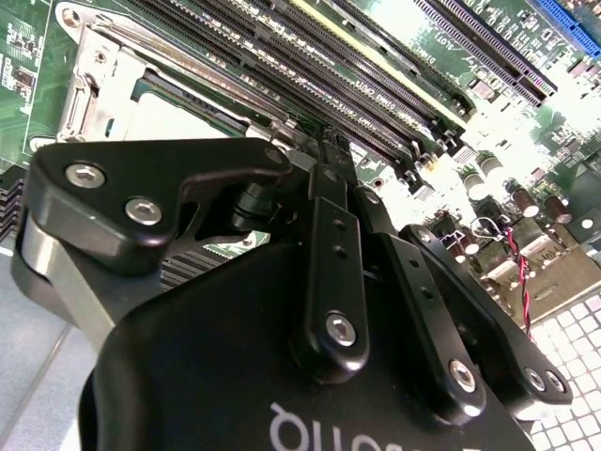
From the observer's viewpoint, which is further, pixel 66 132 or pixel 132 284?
pixel 66 132

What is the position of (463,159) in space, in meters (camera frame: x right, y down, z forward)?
(0.061, -0.024, 0.137)

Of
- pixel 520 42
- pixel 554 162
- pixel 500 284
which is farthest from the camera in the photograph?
pixel 500 284

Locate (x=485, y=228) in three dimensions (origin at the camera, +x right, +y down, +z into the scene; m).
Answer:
(0.083, 0.002, 0.166)

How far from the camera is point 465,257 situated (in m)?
0.183

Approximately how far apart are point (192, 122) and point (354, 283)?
0.090m

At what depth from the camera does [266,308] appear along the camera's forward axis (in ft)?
0.242

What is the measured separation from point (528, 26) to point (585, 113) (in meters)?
0.044

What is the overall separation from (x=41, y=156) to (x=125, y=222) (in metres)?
0.021

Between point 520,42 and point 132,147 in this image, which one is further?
point 520,42

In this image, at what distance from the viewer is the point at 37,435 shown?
0.467ft

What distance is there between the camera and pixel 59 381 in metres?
0.157

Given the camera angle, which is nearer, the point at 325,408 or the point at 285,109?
the point at 325,408

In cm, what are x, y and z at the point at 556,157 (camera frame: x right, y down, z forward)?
(10.6, -2.7, 15.1)

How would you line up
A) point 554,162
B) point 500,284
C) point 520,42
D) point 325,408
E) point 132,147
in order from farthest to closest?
point 500,284 → point 554,162 → point 520,42 → point 132,147 → point 325,408

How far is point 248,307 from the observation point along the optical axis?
7.2 cm

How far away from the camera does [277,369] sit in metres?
0.064

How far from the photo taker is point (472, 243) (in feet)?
0.546

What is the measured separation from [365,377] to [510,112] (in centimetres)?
11.9

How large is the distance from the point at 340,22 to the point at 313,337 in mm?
101

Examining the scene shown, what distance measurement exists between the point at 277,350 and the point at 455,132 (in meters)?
0.103

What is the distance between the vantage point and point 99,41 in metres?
0.121

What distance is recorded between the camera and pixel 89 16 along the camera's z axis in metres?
0.119
